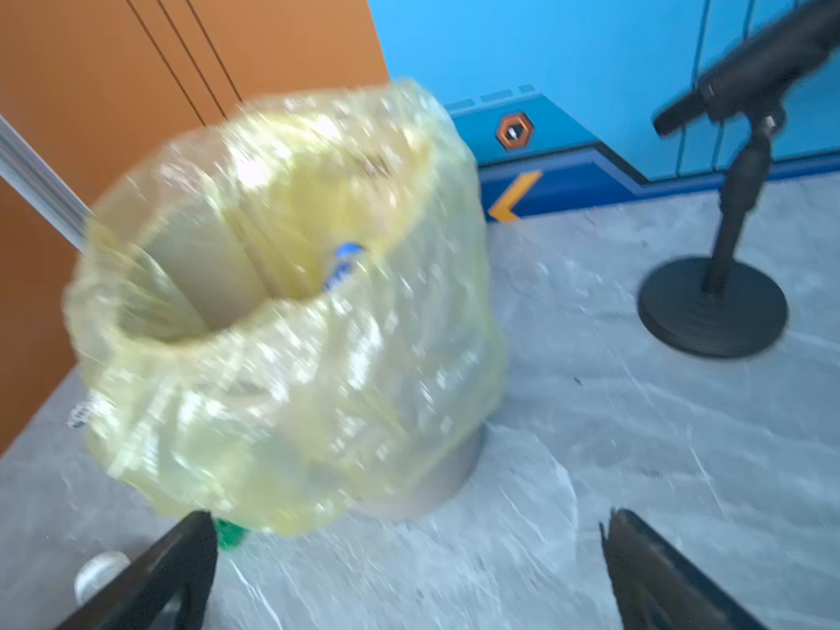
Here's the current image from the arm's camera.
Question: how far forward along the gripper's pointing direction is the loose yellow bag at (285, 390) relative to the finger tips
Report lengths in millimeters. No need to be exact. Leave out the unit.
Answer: 60

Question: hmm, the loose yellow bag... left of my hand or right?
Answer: left

